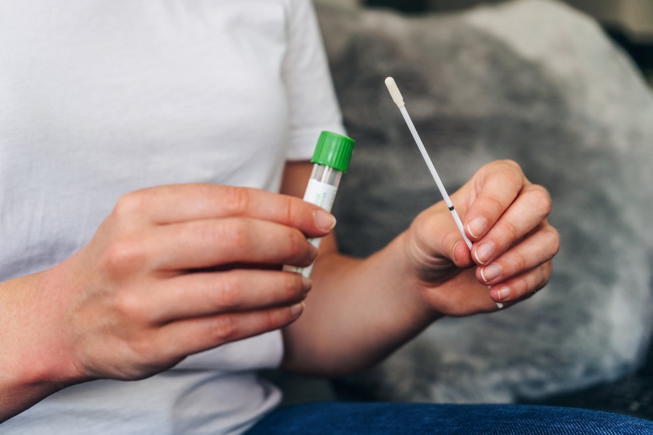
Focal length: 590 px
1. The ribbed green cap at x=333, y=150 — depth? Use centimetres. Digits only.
32.8
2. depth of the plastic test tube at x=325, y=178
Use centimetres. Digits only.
33.3
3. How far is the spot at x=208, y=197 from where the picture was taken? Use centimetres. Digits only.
27.5
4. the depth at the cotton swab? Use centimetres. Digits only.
34.4
